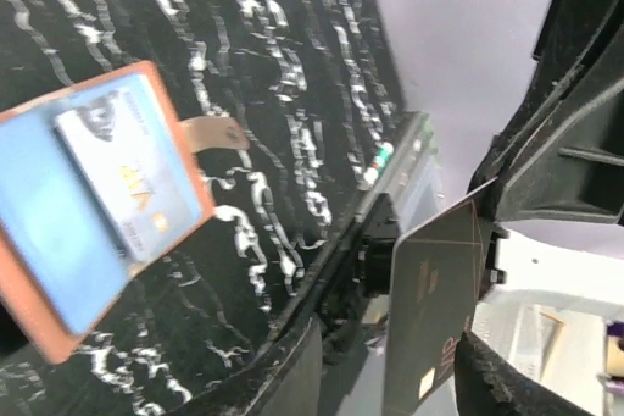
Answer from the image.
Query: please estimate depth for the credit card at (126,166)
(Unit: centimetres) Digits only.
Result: 28.9
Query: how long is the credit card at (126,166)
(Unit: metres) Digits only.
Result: 0.087
